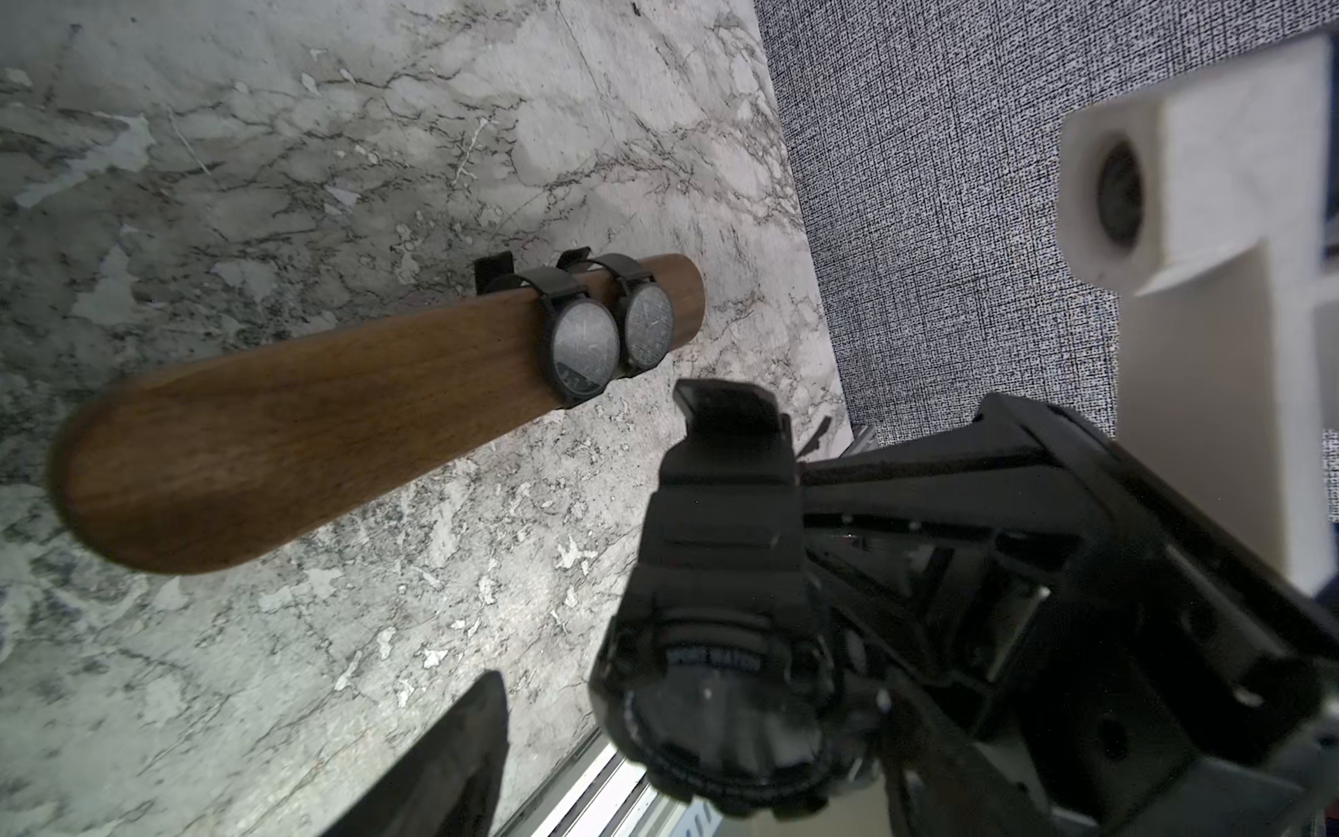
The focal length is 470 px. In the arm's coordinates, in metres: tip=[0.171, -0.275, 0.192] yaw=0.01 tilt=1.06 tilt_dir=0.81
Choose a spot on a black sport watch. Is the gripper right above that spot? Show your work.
Black sport watch: at (724, 695)
Going straight down, the gripper lands at: (683, 691)
Offset right in the picture ~ -0.013 m (measured in the arm's xy plane; from this camera angle, the point appears right of the landing spot)
Offset up in the picture ~ 0.006 m
Picture right, in the arm's axes = (cos(yaw), sin(yaw)) = (cos(0.01), sin(0.01)) = (1.000, 0.010)
Picture up, in the arm's axes = (-sin(yaw), cos(yaw)) = (-0.010, 1.000)
Move = offset right * picture right + offset up * picture up = -0.013 * (1.000, 0.010) + 0.006 * (-0.010, 1.000) = (-0.013, 0.006) m
Target = tip + move = (0.171, -0.275) + (-0.013, 0.006) = (0.158, -0.269) m
Length of the move = sqrt((-0.013)**2 + 0.006**2) = 0.014 m
Lined up (within 0.02 m)? 0.014 < 0.02, so yes
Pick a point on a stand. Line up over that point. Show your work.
Stand: at (326, 420)
Going straight down, the gripper lands at: (683, 691)
Offset right in the picture ~ -0.043 m
Offset up in the picture ~ 0.059 m
Picture right, in the arm's axes = (cos(yaw), sin(yaw)) = (cos(0.01), sin(0.01)) = (1.000, 0.010)
Picture up, in the arm's axes = (-sin(yaw), cos(yaw)) = (-0.010, 1.000)
Move = offset right * picture right + offset up * picture up = -0.043 * (1.000, 0.010) + 0.059 * (-0.010, 1.000) = (-0.044, 0.059) m
Target = tip + move = (0.171, -0.275) + (-0.044, 0.059) = (0.127, -0.216) m
Length of the move = sqrt((-0.044)**2 + 0.059**2) = 0.074 m
Lined up before moving (within 0.02 m)? 0.074 >= 0.02, so no
